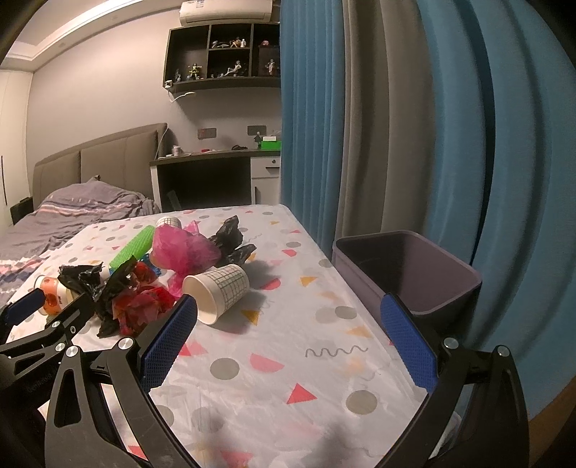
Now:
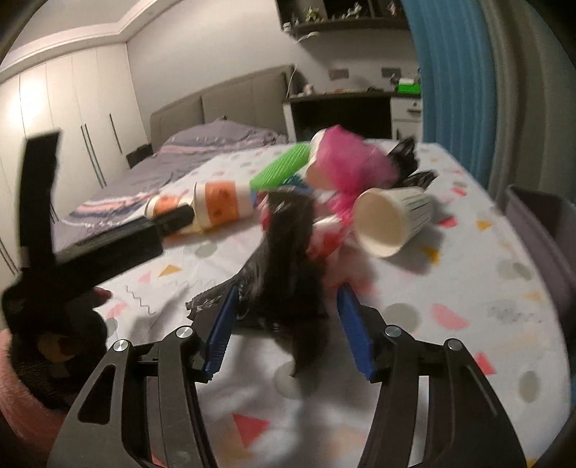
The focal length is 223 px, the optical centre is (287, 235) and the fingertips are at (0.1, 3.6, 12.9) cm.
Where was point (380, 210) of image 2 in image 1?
[199, 290]
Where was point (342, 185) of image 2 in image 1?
[175, 269]
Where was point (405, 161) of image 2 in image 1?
[227, 239]
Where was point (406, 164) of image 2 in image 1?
[229, 242]
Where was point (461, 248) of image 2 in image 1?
[282, 305]
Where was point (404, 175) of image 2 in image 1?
[227, 252]
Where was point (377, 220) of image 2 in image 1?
[198, 297]
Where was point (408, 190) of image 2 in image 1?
[223, 269]
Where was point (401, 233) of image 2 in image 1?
[215, 307]
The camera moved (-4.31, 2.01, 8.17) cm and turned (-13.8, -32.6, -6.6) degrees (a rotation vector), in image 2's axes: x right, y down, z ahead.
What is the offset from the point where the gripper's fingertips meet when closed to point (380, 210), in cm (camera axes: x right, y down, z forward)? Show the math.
Match in image 1: (199, 290)
Lens distortion: too large to triangulate
Depth by eye ≈ 19.2 cm
Right of the camera ≈ 8.6 cm
Down from the camera ≈ -2.4 cm
Offset = (right, down, depth) - fingertips = (8.6, -2.4, 19.2) - (0.1, 3.6, 12.9) = (8.5, -6.0, 6.3) cm
If I closed now, would that point be between the fingertips? no
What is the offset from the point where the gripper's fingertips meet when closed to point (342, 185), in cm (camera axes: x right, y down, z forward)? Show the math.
Match in image 1: (175, 269)
Lens distortion: too large to triangulate
Depth by eye ≈ 23.3 cm
Right of the camera ≈ 6.0 cm
Down from the camera ≈ -5.4 cm
Offset = (right, down, depth) - fingertips = (6.0, -5.4, 23.3) - (0.1, 3.6, 12.9) = (5.9, -9.0, 10.4) cm
If I closed now, would that point be between the fingertips? no
